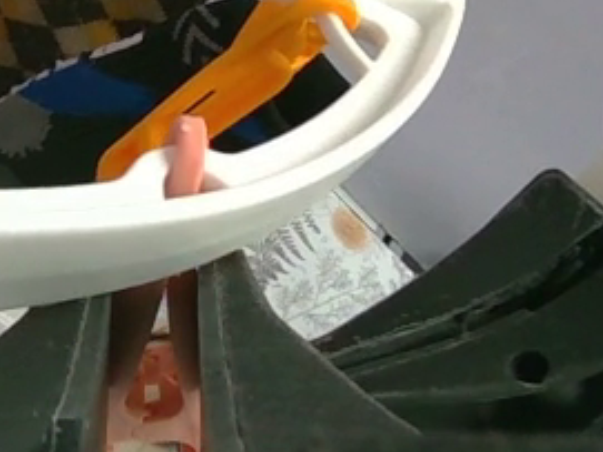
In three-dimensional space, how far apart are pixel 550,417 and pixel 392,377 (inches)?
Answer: 1.4 inches
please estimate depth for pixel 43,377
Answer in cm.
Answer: 8.7 centimeters
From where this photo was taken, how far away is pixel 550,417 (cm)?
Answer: 22.9 centimeters
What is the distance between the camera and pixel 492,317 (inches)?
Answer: 9.5 inches
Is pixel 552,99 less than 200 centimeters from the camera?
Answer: yes
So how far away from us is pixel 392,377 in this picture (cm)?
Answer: 22.7 centimeters
